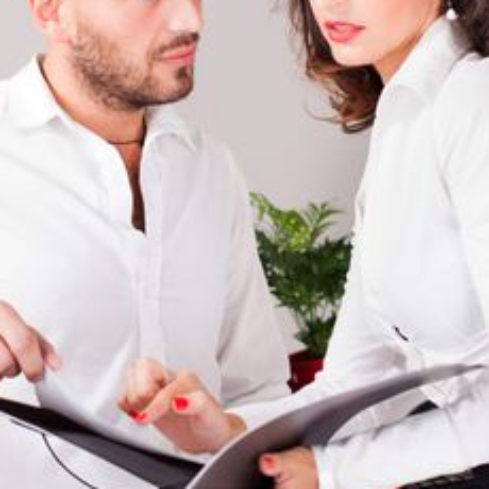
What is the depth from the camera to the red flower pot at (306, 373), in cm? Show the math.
Opposite edges: (299, 351), (299, 389)
Real span parallel to the image plane ≈ 8.5 cm
Apparent span = 389 - 351 = 38 px
Focal length ≈ 1150 px
Depth = focal length · real span / apparent span = 1150 · 8.5 / 38 = 257.2 cm
